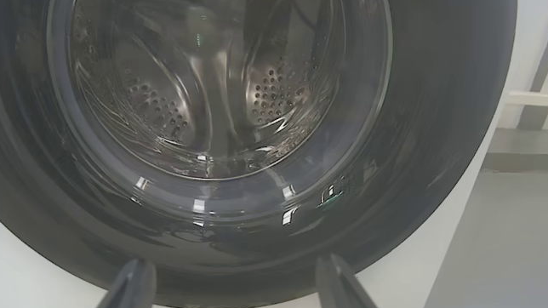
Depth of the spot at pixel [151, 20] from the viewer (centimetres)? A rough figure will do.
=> Somewhere near 38 centimetres.
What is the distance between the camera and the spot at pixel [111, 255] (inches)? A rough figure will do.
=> Roughly 15 inches from the viewpoint.
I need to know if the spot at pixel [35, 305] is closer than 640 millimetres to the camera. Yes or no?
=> yes
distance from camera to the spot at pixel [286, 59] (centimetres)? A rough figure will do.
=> Maybe 43 centimetres.
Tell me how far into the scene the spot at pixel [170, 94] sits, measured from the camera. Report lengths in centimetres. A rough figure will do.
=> 43 centimetres.
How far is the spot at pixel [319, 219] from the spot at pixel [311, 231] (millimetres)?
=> 15 millimetres or so.
